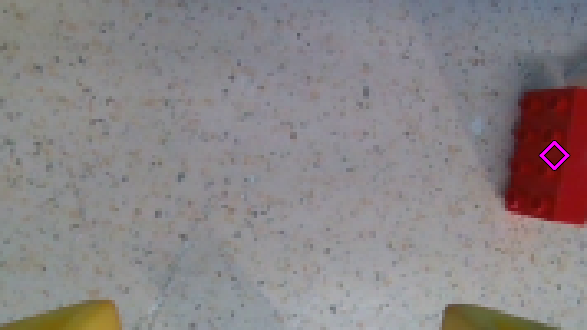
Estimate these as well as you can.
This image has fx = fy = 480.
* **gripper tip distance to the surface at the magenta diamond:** 0.187 m
